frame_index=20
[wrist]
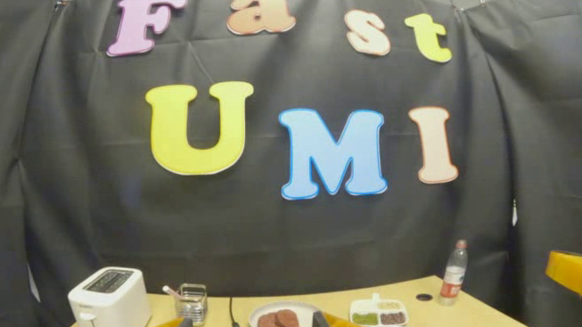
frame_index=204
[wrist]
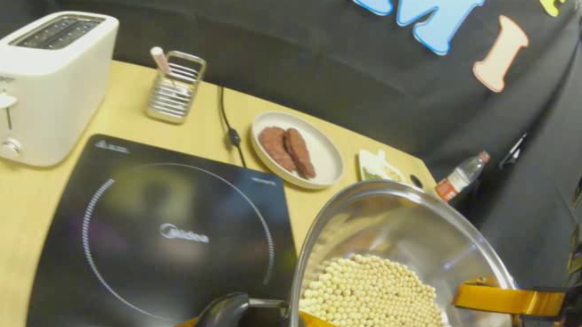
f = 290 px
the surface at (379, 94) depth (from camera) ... 78 centimetres
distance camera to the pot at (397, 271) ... 25 centimetres
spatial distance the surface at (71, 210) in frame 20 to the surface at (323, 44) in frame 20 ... 113 centimetres
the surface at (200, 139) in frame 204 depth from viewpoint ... 48 centimetres
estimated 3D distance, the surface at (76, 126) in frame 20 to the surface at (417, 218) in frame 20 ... 131 centimetres
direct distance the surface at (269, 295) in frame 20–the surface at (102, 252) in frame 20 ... 61 centimetres
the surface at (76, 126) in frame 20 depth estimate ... 78 centimetres
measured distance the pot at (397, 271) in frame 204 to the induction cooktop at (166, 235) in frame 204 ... 24 centimetres
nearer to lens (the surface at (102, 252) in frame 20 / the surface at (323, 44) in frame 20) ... The surface at (102, 252) in frame 20
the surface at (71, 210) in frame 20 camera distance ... 76 centimetres
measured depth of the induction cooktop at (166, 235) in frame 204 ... 26 centimetres
